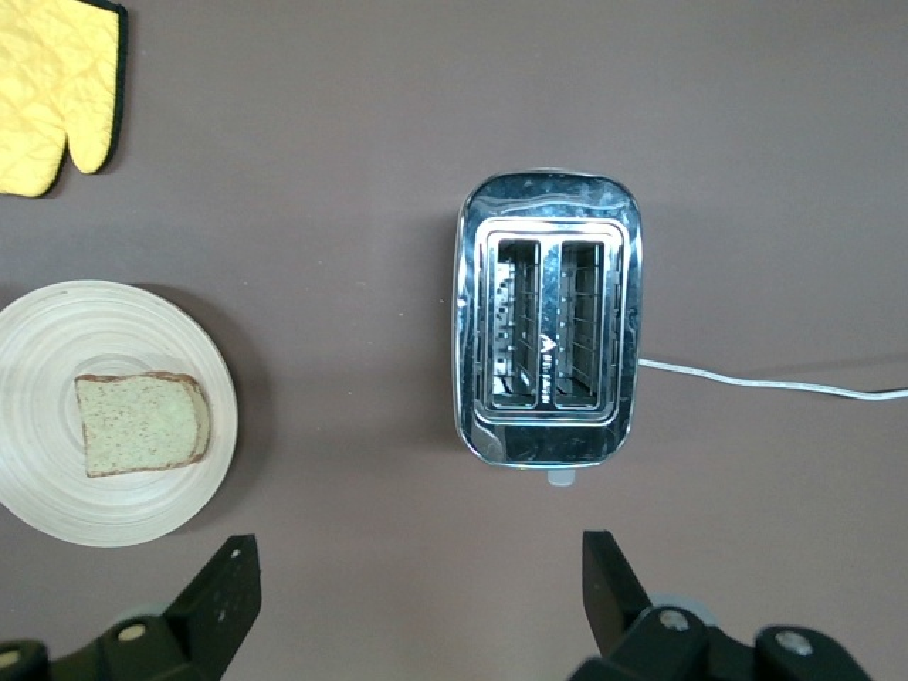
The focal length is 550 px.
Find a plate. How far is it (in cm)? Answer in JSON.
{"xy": [67, 329], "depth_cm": 60.8}
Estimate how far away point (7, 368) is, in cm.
60.6
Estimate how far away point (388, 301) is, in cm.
62.6
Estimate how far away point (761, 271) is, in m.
0.620
